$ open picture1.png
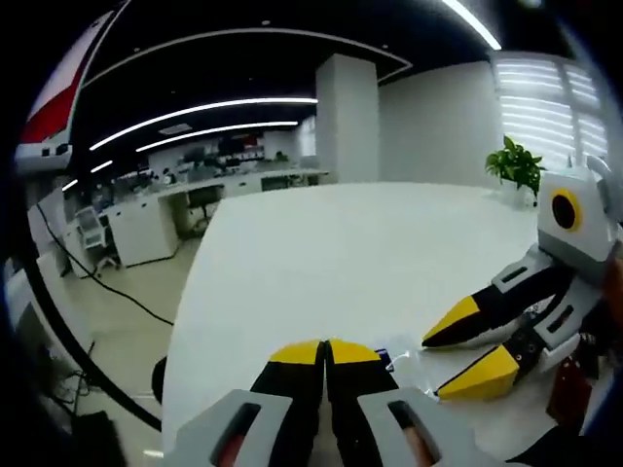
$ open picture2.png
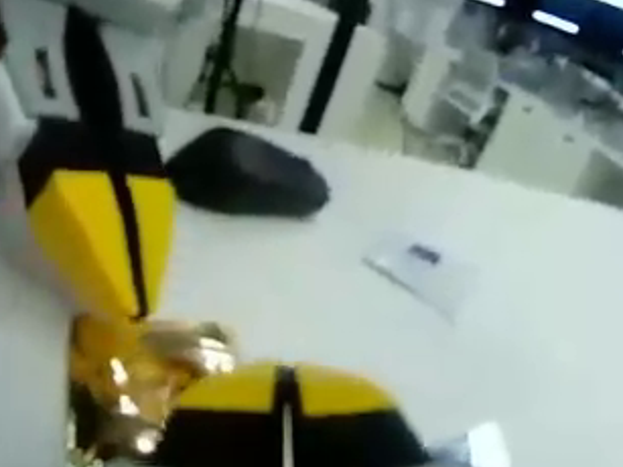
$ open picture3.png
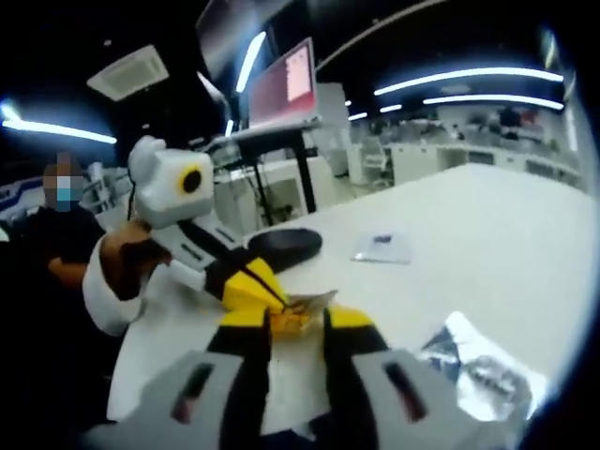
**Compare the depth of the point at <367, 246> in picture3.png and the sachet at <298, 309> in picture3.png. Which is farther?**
The point at <367, 246> in picture3.png

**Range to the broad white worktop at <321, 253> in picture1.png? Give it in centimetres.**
27.1 centimetres

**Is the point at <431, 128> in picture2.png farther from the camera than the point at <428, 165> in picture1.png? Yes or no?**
Yes

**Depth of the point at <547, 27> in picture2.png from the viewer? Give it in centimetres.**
408.1 centimetres

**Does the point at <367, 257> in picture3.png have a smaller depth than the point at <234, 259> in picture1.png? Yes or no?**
Yes

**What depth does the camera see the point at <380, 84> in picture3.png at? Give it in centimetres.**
369.6 centimetres

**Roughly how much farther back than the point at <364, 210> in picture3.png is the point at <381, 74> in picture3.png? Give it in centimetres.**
308.3 centimetres

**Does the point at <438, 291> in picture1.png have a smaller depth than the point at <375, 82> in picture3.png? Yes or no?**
Yes

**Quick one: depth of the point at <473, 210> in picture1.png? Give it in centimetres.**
51.2 centimetres

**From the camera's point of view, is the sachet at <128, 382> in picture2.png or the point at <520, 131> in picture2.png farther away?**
The point at <520, 131> in picture2.png

